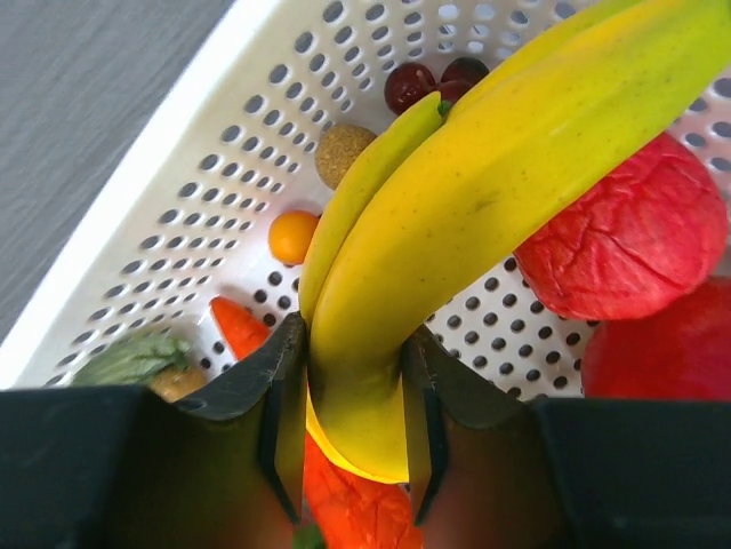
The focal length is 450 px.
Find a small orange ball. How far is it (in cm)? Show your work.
Pixel: (292, 235)
Edge pixels: (280, 261), (299, 211)
Apparent span = sqrt((299 - 280)^2 + (261 - 211)^2) = 53 px
True span ≈ 2.3 cm
Distance = focal length * true span / apparent span = 450 * 2.3 / 53 = 19.5 cm
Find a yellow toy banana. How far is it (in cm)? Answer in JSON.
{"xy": [491, 196], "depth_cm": 9.4}
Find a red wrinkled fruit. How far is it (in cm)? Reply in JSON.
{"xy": [623, 235], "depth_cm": 12.7}
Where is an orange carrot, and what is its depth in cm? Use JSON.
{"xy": [237, 327], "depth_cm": 20.0}
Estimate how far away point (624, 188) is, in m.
0.126
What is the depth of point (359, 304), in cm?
11.3
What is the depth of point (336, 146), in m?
0.169
